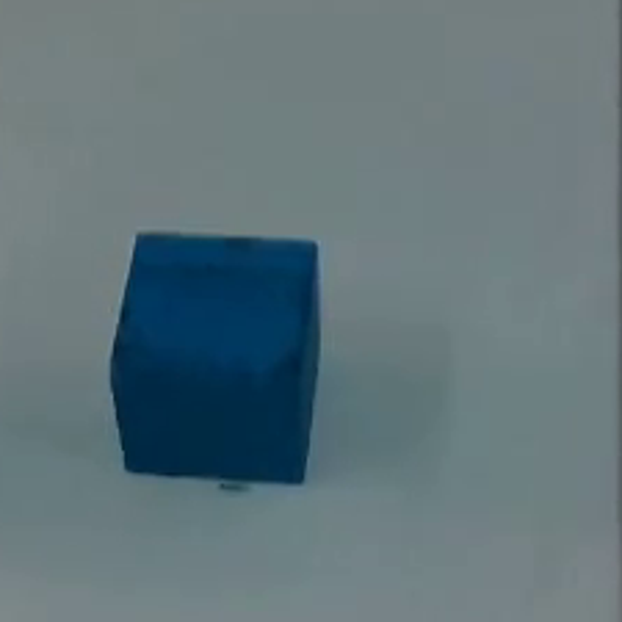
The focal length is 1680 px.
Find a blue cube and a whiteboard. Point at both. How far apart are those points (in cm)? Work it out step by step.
Blue cube: pixel (219, 313), depth ~ 44.0 cm
Whiteboard: pixel (393, 78), depth ~ 57.1 cm
Offset in the image plane ~ 10.5 cm
Depth offset = 57.1 - 44.0 = 13.1 cm
Total distance = sqrt(offset in the image plane**2 + depth offset**2) = sqrt(10.5**2 + 13.1**2) = 16.8 cm
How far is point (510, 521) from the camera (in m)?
0.455
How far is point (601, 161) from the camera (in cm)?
53.9
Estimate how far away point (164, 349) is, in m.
0.435
